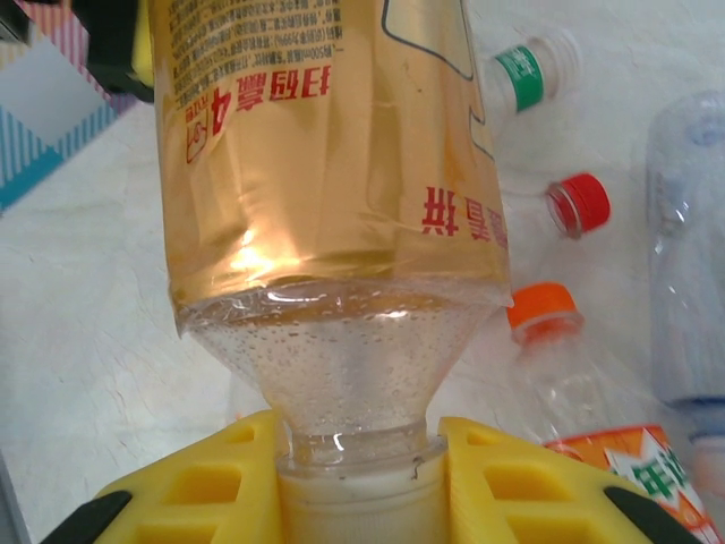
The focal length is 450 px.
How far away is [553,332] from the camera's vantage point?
194mm

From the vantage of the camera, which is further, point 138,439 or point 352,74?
point 138,439

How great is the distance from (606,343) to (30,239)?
48.6cm

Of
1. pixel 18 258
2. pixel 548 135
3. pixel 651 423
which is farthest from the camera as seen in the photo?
pixel 18 258

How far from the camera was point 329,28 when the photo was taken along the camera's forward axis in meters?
0.067

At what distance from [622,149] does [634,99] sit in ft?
0.147

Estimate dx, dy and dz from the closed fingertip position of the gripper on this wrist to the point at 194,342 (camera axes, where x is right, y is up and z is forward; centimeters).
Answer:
(-11.0, -1.1, 20.4)

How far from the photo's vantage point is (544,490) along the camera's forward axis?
0.231 feet

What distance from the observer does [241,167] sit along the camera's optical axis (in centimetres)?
6.6

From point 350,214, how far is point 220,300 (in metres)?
0.023

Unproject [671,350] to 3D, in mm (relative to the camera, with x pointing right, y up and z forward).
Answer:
(124, -31, 174)

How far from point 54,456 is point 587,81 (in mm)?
438

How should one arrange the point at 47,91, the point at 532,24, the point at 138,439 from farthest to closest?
1. the point at 47,91
2. the point at 532,24
3. the point at 138,439

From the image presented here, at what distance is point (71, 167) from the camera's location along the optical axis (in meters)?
0.470

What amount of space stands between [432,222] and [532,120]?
28.0 cm

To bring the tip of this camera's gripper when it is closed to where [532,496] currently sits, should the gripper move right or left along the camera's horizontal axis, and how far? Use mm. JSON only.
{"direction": "right", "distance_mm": 27}

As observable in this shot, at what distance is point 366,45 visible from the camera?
0.068 m

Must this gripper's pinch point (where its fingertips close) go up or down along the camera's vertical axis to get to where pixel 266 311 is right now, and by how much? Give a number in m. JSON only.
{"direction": "up", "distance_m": 0.030}

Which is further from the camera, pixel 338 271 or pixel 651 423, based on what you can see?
pixel 651 423

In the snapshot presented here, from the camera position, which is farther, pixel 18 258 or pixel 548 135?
pixel 18 258

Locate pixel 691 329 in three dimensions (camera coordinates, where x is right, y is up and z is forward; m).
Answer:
(0.129, -0.022, 0.170)

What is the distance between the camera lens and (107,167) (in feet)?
1.464

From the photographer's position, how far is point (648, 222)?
0.797 ft

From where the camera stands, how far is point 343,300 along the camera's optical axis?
0.064m

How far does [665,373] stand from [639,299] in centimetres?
6.1

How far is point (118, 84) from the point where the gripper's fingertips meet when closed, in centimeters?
14.9

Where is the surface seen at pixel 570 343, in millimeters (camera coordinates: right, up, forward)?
(93, -31, 193)
